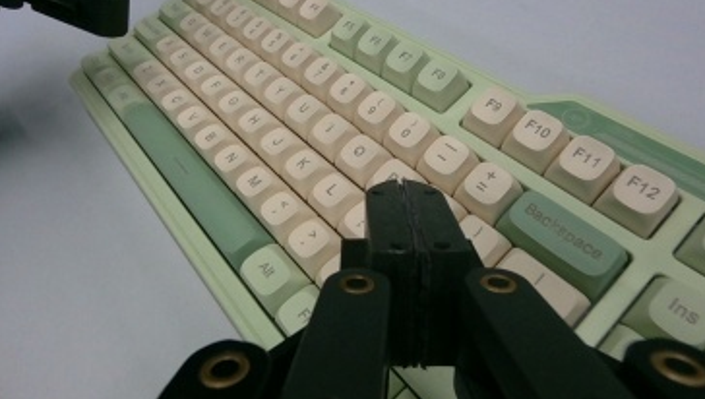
Checking the spot at column 132, row 64 against the spot at column 673, row 186, the farther from the camera turns out to be the spot at column 132, row 64.
The depth gap between the spot at column 614, row 208 and the farther spot at column 463, row 47 is 100 mm.
The depth of the spot at column 429, row 55 is 181 mm.
The spot at column 628, row 279 is at a depth of 124 mm.
The spot at column 24, row 169 lies at roughly 254 mm from the camera.
Between the spot at column 614, row 208 and the spot at column 429, row 55, the distance is 97 mm.
